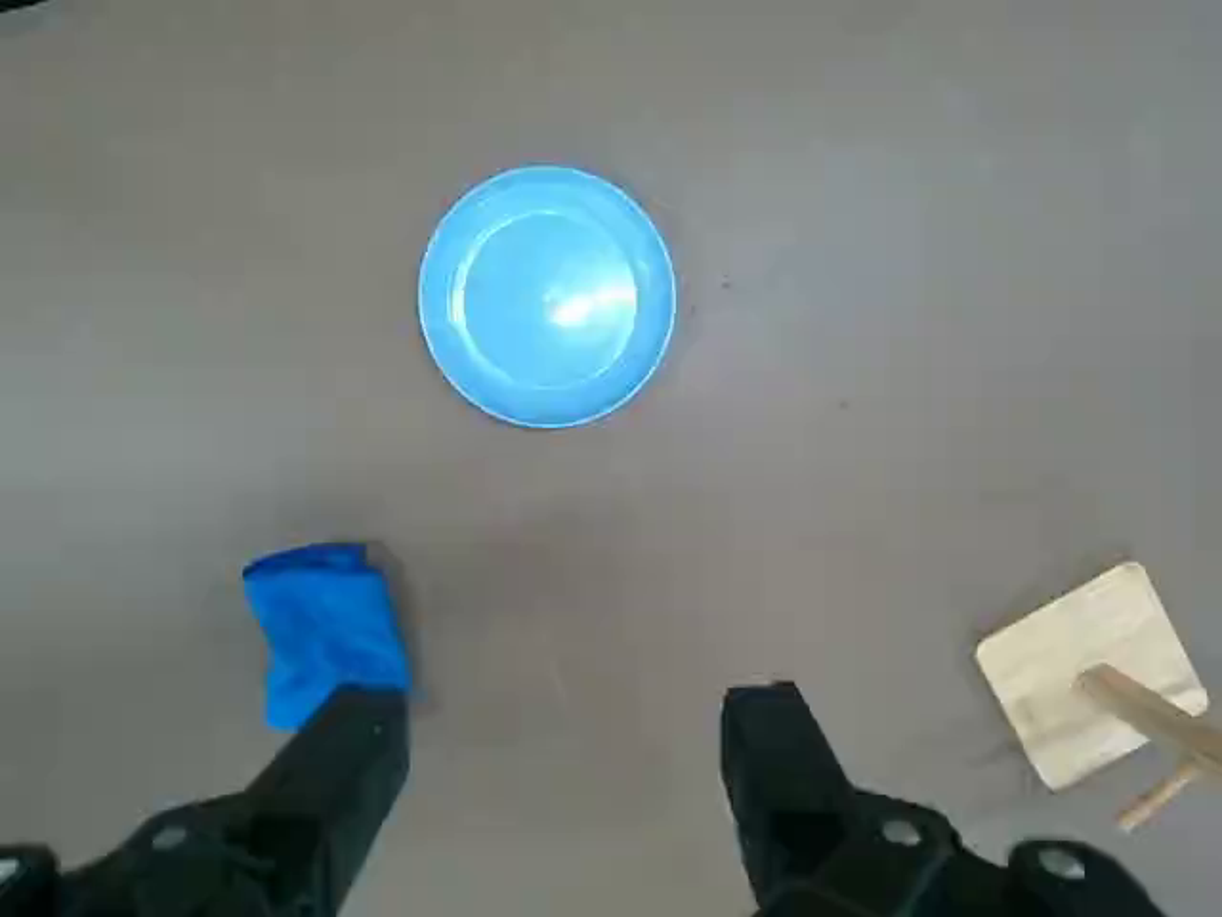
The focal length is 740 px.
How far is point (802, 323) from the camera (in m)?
0.597
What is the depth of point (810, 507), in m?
0.619
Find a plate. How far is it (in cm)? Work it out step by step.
Location: (547, 297)
Endpoints: (547, 167), (547, 426)
Size in the image = 426 - 167 = 259 px
True size ≈ 19.8 cm
Distance = focal length * true size / size in the image = 740 * 19.8 / 259 = 56.6 cm
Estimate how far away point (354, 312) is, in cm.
58.9
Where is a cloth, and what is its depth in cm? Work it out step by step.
Location: (323, 631)
Endpoints: (266, 645), (396, 619)
Size in the image = sqrt((396 - 266)^2 + (645 - 619)^2) = 133 px
True size ≈ 10.4 cm
Distance = focal length * true size / size in the image = 740 * 10.4 / 133 = 57.9 cm
